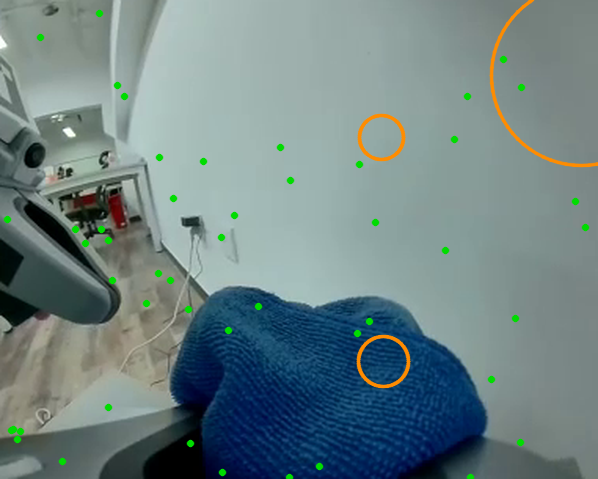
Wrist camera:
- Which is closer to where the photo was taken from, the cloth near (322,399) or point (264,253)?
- The cloth near (322,399)
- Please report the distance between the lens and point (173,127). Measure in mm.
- 847mm
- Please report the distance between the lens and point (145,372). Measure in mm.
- 584mm
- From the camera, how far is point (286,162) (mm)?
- 380mm
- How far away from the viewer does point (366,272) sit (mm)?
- 303mm
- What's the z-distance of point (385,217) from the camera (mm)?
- 267mm
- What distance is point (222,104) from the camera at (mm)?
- 504mm
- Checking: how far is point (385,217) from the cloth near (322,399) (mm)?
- 238mm
